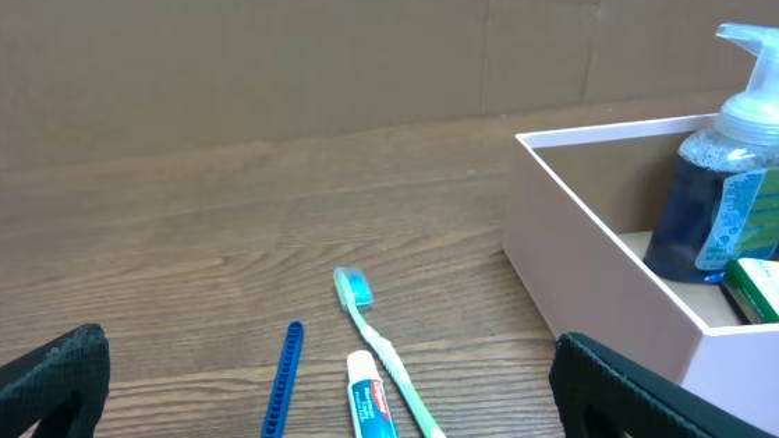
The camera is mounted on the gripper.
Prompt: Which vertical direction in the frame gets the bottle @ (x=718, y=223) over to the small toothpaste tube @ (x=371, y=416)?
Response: down

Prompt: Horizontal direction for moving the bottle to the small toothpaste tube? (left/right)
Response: left

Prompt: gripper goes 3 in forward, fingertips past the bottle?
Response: Nope

